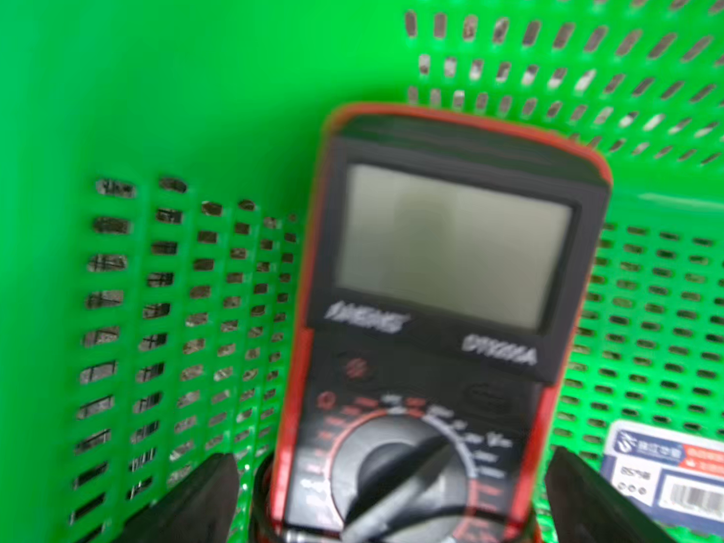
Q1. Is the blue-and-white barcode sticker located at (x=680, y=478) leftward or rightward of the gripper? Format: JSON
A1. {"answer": "right"}

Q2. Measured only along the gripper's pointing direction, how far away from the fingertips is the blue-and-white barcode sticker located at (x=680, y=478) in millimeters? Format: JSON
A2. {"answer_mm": 22}

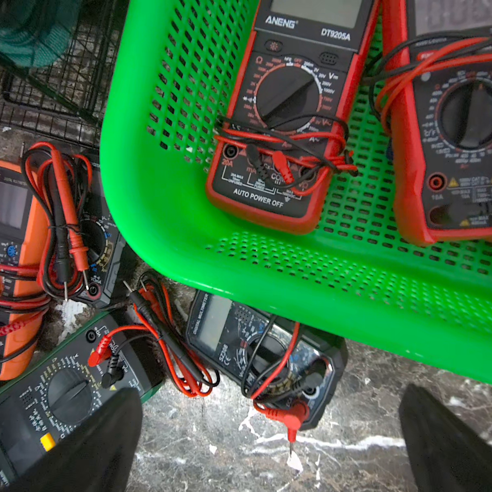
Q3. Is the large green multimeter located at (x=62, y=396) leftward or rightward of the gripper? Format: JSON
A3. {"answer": "left"}

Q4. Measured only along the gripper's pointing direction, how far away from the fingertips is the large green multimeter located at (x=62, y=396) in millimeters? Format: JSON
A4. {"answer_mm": 91}

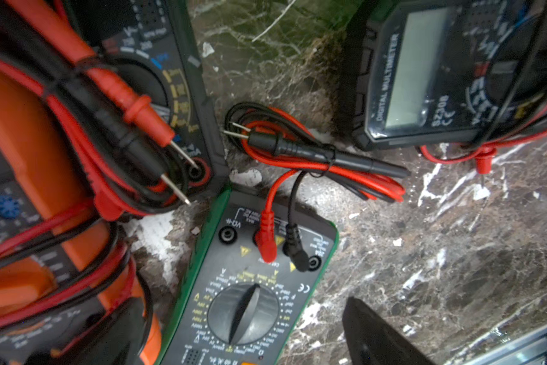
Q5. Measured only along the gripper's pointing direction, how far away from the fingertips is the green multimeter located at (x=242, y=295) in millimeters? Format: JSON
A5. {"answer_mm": 23}

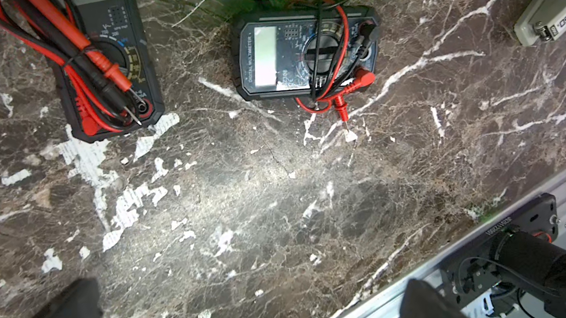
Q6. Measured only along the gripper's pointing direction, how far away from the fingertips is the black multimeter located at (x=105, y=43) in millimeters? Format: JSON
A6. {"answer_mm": 156}

